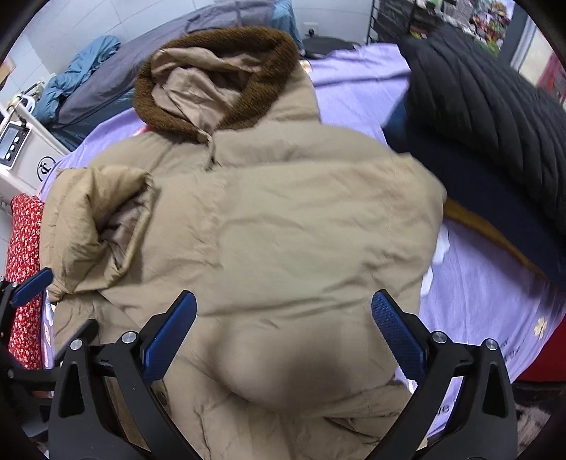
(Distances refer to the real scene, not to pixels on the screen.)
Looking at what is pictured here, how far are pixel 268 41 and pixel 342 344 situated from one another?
0.345m

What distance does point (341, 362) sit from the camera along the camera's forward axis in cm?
11.6

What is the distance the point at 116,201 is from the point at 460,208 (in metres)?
0.373

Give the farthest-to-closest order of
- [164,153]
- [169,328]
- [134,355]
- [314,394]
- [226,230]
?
[164,153] > [226,230] > [314,394] > [169,328] > [134,355]

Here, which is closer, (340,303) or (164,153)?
(340,303)

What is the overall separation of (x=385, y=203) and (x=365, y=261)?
4.9 cm

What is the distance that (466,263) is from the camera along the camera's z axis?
0.206 meters

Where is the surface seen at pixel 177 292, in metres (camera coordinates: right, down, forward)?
(-0.090, 0.056, 0.166)

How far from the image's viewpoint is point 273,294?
0.136 metres

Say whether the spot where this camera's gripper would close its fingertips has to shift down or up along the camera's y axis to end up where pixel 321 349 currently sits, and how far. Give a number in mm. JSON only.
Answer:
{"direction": "down", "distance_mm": 41}

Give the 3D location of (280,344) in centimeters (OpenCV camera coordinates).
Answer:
(-0.1, 7.5, 12.5)

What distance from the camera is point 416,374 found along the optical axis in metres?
0.055

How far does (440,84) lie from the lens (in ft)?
0.396

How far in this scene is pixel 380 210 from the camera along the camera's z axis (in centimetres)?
15.0

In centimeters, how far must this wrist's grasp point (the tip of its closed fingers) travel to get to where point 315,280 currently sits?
2.1

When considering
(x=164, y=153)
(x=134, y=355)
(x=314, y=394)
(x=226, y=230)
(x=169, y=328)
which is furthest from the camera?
(x=164, y=153)

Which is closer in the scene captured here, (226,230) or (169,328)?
(169,328)

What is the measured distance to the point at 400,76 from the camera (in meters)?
0.308

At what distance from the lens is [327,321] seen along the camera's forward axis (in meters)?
0.129

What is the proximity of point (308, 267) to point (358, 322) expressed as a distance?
5.2 centimetres

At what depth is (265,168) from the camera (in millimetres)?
179

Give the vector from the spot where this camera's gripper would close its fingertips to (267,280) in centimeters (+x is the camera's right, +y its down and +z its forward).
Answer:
(-1.1, -0.3, 0.9)

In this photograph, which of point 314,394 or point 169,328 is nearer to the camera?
point 169,328

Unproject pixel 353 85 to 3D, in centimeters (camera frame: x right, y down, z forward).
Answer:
(13.4, -26.8, 32.8)

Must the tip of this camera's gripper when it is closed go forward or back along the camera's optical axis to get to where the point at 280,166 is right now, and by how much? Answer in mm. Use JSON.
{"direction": "forward", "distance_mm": 47}

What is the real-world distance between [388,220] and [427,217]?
0.039 metres

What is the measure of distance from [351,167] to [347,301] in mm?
102
